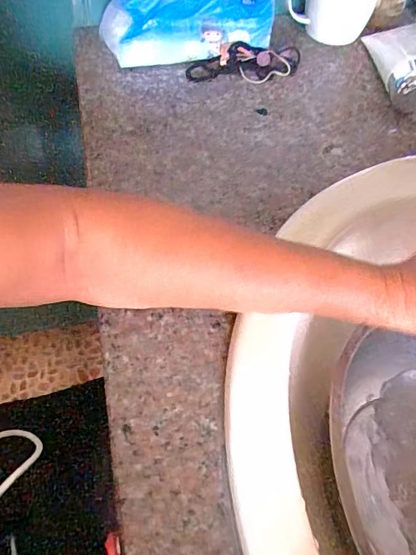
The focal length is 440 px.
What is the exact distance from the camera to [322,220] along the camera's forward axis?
0.383 m

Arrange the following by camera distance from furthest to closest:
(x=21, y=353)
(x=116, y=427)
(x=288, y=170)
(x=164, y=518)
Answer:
1. (x=21, y=353)
2. (x=288, y=170)
3. (x=116, y=427)
4. (x=164, y=518)

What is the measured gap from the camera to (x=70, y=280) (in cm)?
30.1

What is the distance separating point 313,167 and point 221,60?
0.187 m

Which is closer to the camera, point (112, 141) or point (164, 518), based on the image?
point (164, 518)

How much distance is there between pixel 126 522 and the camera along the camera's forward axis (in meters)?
0.259

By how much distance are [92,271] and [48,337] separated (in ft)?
2.946

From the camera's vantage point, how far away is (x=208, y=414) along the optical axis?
0.296m

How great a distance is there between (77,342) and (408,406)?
0.889 metres

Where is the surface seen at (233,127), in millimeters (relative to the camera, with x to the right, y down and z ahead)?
(26, -158, 459)

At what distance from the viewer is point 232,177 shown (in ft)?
1.389

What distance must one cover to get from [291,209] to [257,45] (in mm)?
244

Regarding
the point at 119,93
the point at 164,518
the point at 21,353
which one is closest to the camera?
the point at 164,518

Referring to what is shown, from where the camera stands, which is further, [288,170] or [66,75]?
[66,75]

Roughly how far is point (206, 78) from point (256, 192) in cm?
18.1

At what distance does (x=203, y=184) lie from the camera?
16.37 inches

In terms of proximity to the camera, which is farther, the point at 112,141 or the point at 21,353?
the point at 21,353

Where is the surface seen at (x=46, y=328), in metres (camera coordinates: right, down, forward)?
(-0.415, 0.130, 1.128)

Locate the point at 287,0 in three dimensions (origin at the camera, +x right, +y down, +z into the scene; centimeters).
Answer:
(9.5, -33.1, 51.4)

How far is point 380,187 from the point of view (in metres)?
0.397

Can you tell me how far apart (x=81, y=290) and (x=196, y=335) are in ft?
0.291

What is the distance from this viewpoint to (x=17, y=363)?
1.100 m

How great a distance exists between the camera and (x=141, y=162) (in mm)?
425
